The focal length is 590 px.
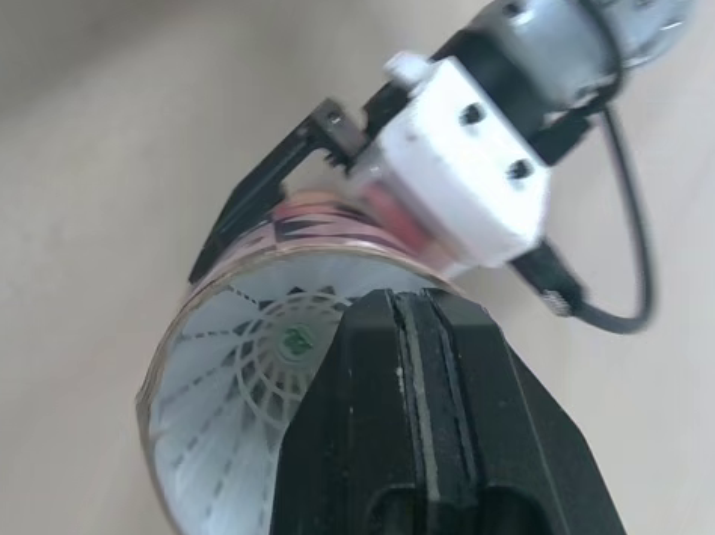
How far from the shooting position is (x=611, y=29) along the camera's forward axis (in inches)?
7.50

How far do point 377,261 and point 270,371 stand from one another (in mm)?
40

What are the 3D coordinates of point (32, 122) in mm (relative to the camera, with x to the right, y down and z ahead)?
(-127, -56, 229)

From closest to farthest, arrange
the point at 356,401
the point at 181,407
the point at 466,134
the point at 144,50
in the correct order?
the point at 356,401 < the point at 181,407 < the point at 466,134 < the point at 144,50

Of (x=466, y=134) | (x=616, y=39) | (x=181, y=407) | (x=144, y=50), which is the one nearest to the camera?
(x=181, y=407)

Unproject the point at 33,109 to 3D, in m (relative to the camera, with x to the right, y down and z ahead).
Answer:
(-0.127, -0.062, 0.229)

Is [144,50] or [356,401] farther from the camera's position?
[144,50]

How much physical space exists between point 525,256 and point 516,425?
10.8 cm

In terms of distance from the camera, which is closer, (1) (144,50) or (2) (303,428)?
(2) (303,428)

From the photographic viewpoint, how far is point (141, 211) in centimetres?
24.3

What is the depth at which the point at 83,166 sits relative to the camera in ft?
0.771

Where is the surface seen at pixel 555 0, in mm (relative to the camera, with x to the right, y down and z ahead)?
(64, -87, 189)

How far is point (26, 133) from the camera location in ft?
0.746

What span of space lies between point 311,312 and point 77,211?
145mm

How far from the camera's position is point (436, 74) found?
0.527 ft

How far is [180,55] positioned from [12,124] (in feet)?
0.243

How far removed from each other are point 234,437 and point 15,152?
0.163 meters

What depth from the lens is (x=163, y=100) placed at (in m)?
0.252

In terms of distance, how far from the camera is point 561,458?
0.206ft

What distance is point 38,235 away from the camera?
0.225m

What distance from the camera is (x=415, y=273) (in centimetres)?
11.4

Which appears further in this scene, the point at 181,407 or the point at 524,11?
the point at 524,11

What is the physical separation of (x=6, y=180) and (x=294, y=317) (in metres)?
0.156
